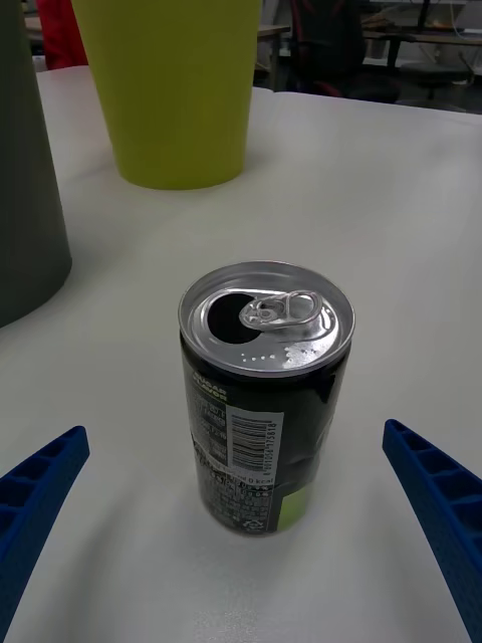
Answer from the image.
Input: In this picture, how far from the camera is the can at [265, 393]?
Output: roughly 10.3 centimeters
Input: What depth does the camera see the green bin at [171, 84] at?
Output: roughly 37.0 centimeters
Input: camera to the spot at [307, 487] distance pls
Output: roughly 15.2 centimeters
